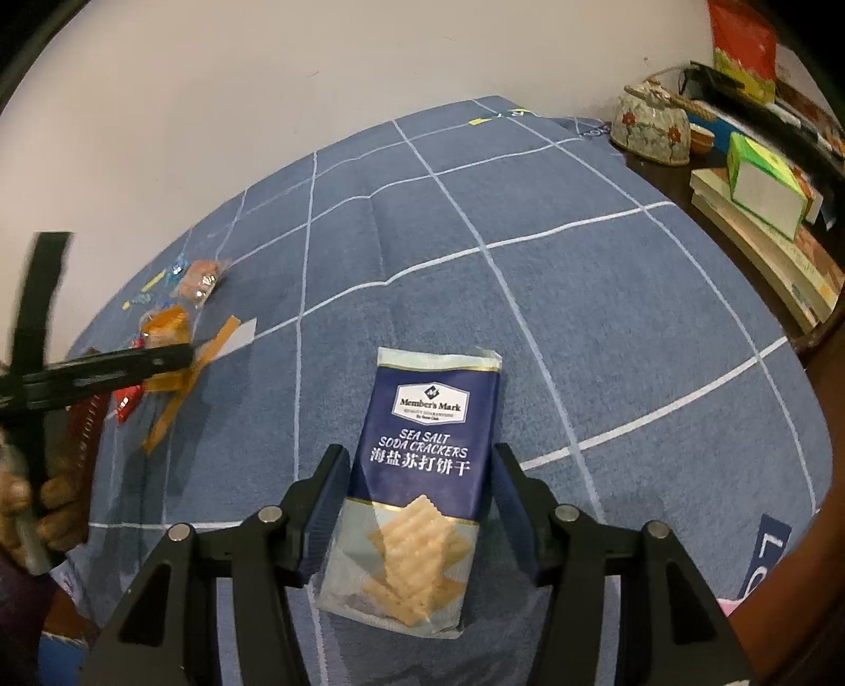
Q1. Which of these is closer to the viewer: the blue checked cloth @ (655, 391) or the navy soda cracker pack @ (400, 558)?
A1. the navy soda cracker pack

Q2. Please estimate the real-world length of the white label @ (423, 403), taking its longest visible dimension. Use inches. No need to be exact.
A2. ~1 inch

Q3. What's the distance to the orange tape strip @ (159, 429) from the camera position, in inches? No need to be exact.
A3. ~8 inches

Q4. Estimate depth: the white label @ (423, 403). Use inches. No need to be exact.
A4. ~5 inches

